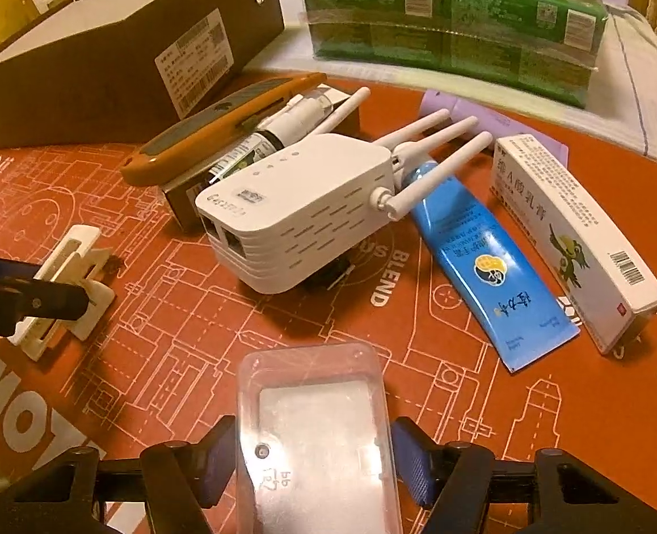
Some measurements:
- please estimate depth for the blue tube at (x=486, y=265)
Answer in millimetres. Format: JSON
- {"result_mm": 205}
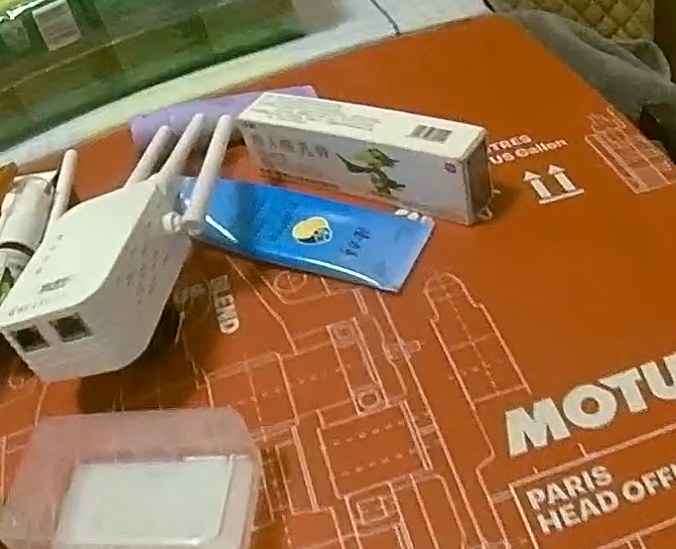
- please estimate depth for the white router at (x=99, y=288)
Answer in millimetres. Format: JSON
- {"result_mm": 264}
